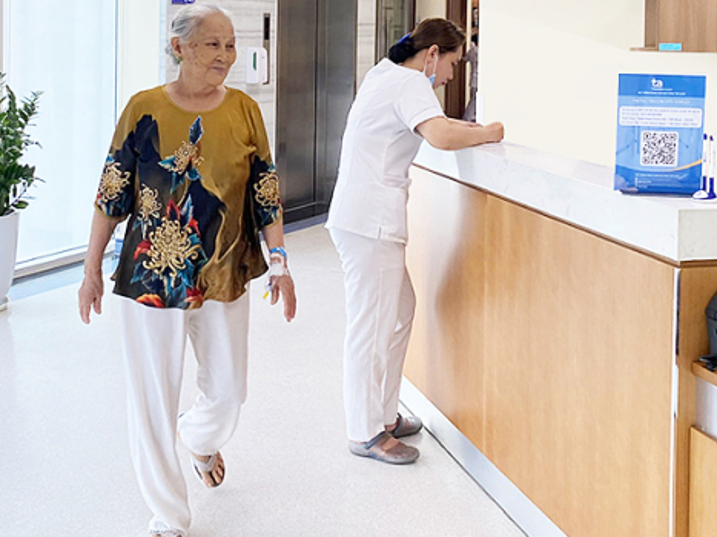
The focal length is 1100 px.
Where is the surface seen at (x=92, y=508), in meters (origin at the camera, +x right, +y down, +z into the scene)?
(-0.94, 0.85, 3.91)

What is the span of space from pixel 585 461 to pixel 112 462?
2.00 m

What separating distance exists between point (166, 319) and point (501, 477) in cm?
136

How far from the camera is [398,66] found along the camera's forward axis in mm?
4217

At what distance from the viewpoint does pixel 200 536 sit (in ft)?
12.2

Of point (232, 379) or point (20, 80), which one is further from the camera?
point (20, 80)

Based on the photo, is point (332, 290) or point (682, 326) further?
point (332, 290)

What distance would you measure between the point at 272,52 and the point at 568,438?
6950 mm

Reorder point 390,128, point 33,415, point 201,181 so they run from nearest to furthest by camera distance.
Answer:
point 201,181, point 390,128, point 33,415

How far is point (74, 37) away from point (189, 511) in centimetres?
564

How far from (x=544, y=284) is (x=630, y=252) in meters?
0.59

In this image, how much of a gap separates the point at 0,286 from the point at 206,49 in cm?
386

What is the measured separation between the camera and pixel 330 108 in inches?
446

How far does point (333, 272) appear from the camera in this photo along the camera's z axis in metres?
8.28

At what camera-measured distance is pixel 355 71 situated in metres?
11.2

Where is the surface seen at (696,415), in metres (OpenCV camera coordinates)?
(0.85, 0.37, 2.75)

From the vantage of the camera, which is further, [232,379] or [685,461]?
[232,379]

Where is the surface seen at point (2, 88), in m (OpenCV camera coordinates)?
(-2.42, -1.23, 7.46)

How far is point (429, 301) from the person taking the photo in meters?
4.71

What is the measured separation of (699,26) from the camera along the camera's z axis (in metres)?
5.96

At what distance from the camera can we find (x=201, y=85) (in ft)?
11.2

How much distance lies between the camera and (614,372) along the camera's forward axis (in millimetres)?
3040

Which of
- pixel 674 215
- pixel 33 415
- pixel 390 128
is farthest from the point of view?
pixel 33 415
